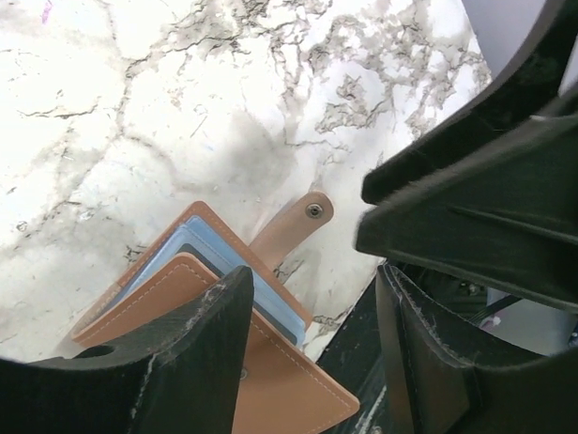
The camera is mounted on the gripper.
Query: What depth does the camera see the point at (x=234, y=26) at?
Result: 25.4 centimeters.
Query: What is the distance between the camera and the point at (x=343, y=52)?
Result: 31.8 centimeters.
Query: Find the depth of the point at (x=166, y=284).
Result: 15.6 centimeters.
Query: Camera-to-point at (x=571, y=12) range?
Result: 14.7 centimeters.
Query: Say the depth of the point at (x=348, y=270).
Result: 28.9 centimeters.
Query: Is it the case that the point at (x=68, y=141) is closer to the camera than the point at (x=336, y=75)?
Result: Yes.
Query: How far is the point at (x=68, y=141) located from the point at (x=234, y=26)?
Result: 12.3 centimeters.
